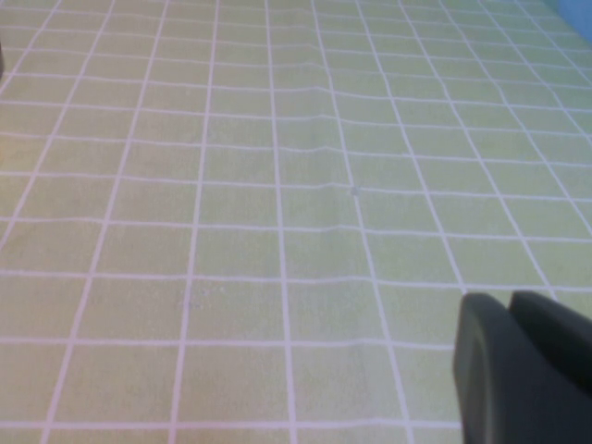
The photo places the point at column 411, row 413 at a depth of 27.5 cm.
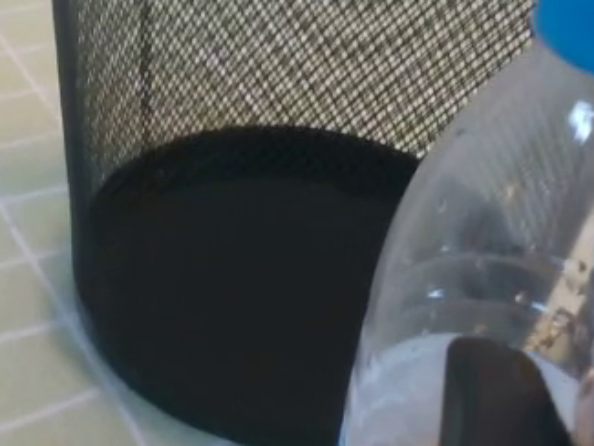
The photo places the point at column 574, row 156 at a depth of 19.3 cm.
